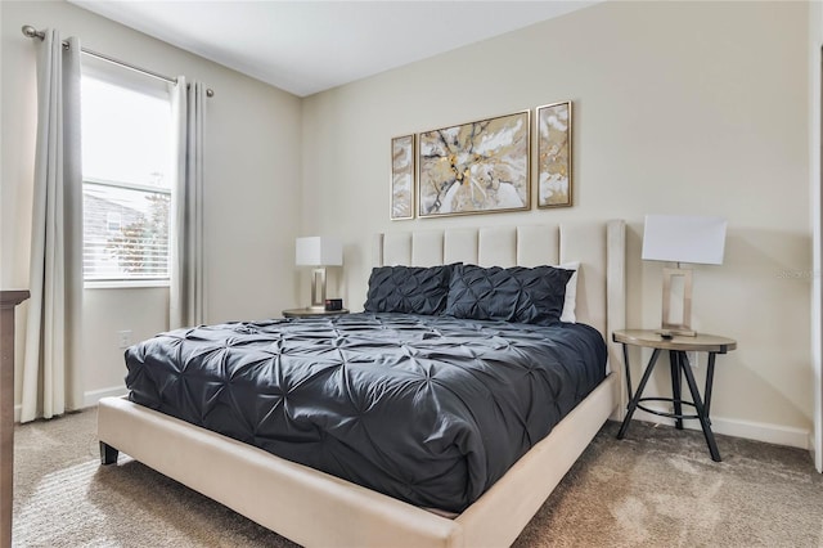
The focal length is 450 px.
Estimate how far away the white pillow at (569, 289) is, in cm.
279.5
